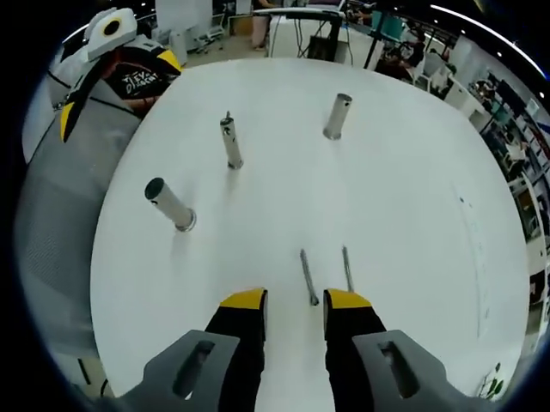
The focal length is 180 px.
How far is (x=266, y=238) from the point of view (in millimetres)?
167

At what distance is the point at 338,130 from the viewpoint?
220 millimetres

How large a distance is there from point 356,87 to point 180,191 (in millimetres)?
413

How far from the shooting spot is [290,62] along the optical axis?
1.218 ft

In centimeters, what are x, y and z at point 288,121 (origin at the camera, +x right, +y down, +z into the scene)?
(0.2, -12.9, 24.3)

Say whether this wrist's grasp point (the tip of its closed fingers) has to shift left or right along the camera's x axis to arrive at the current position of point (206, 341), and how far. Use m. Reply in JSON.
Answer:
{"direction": "left", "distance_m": 0.036}

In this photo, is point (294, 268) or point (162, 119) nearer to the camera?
point (294, 268)

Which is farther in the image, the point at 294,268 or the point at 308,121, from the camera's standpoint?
the point at 308,121

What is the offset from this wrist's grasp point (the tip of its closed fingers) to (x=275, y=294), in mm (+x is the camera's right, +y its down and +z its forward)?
(-14, 12, 19)

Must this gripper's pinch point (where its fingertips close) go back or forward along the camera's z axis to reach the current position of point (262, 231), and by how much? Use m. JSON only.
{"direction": "forward", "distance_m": 0.044}

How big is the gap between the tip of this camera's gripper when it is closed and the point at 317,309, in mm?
38

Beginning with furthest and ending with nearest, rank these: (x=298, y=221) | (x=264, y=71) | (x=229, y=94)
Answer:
1. (x=264, y=71)
2. (x=229, y=94)
3. (x=298, y=221)

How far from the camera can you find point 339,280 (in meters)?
0.153

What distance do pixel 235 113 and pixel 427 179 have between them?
31.7cm

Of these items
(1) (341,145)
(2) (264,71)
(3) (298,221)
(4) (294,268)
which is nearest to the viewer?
(4) (294,268)

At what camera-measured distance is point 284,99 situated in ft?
0.888

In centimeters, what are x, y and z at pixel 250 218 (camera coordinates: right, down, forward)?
(-3.5, 0.8, 17.4)

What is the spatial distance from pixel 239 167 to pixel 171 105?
0.248 metres

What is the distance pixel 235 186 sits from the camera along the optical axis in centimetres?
18.9

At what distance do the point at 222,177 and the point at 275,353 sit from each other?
18.7cm

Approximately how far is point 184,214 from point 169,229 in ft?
0.116

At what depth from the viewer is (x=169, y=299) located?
131 mm

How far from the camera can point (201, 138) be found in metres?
0.220

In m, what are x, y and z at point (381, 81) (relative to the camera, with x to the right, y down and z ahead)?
(0.274, -0.372, 0.378)

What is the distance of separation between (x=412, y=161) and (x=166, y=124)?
410mm

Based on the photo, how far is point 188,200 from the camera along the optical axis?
7.00 inches

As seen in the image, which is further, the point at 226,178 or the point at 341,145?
the point at 341,145
